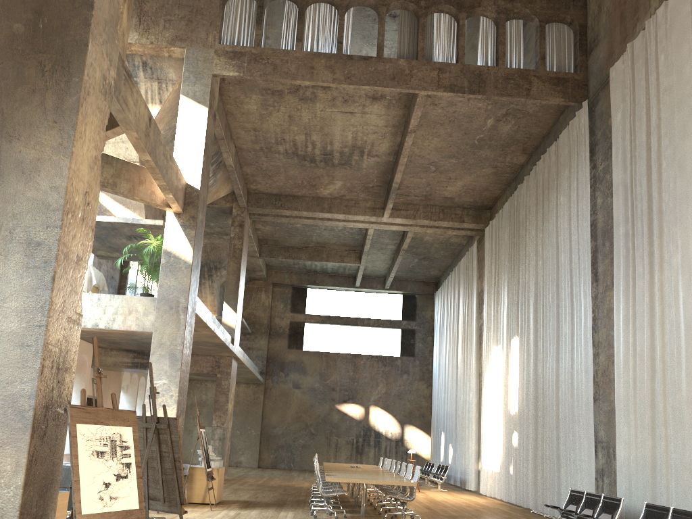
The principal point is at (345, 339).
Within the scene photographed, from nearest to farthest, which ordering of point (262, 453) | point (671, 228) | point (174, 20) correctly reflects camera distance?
1. point (671, 228)
2. point (174, 20)
3. point (262, 453)

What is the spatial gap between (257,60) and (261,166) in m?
5.36

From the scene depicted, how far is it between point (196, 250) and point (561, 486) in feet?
29.5

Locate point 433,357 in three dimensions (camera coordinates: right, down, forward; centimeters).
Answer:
(412, 82, 2795)

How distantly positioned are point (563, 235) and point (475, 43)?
8.50 m

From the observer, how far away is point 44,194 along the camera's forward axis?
4.70 meters

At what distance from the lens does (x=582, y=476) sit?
37.6 feet

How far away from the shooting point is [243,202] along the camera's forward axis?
1917 cm

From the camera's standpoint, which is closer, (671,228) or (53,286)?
(53,286)

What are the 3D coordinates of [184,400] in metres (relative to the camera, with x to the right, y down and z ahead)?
(-3.20, 1.20, 11.80)

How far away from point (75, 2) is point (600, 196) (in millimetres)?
10005

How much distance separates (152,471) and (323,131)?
11425 mm

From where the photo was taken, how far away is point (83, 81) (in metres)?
4.88

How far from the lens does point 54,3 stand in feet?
16.3

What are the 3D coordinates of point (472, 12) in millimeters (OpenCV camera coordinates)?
(2767, -7185, 13037)

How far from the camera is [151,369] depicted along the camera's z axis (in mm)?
6443

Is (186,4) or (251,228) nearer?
(186,4)

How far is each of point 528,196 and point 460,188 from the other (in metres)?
3.20

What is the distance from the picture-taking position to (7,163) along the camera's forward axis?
473cm

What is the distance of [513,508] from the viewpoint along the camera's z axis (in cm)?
1488

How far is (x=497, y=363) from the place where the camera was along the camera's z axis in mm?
17583

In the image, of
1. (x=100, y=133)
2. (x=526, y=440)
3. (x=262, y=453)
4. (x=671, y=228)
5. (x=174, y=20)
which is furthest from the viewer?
(x=262, y=453)
